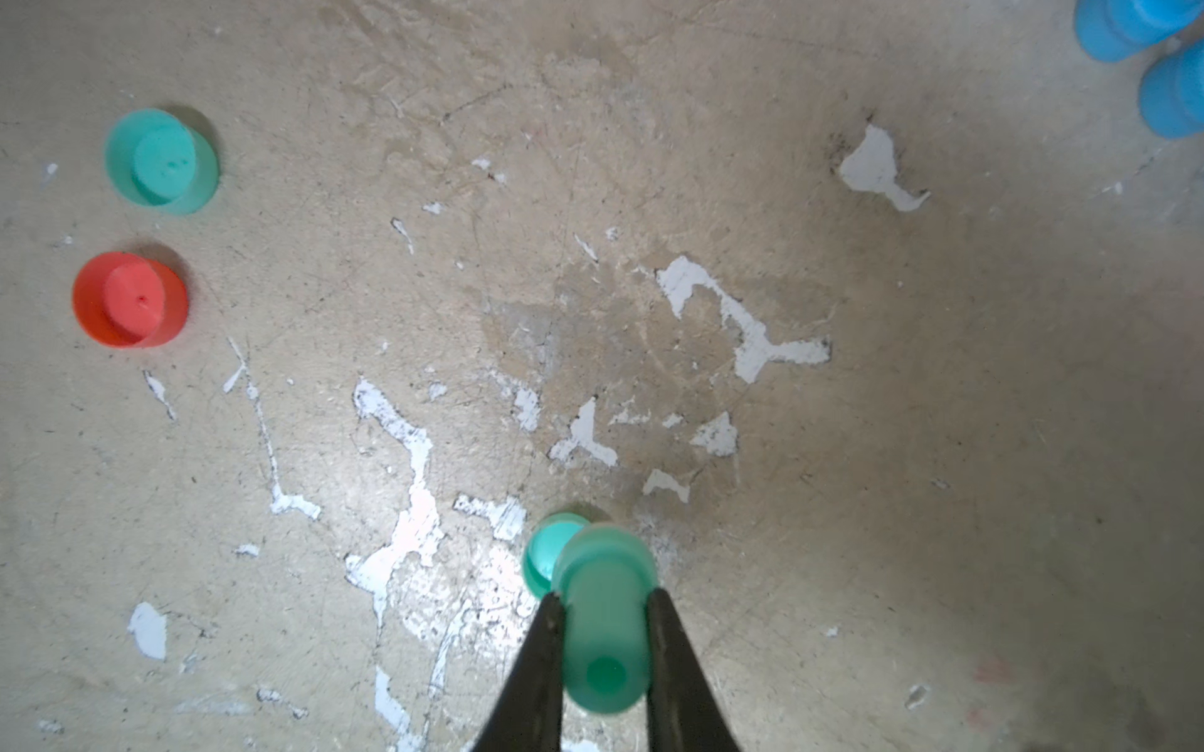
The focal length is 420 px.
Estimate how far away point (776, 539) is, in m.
0.143
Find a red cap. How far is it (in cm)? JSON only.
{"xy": [127, 296], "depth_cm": 12.9}
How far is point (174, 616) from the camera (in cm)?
13.5
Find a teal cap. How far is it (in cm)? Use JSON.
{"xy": [160, 160], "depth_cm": 12.7}
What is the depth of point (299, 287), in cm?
13.3
